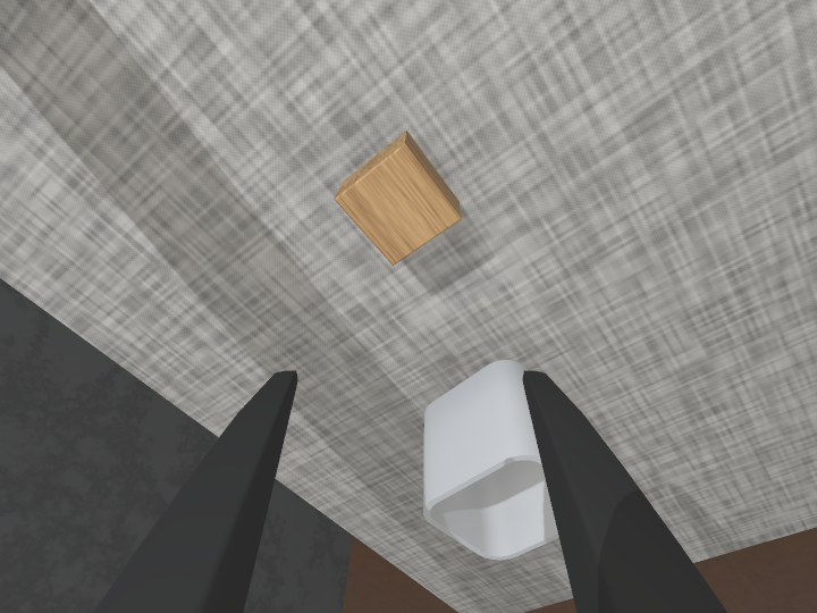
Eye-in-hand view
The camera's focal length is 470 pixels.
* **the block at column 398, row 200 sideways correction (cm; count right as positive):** -0.6
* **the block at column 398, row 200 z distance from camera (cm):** 25.4
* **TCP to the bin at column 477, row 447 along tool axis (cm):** 10.3
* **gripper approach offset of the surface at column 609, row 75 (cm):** 17.0
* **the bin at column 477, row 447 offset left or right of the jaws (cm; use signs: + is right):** 4.3
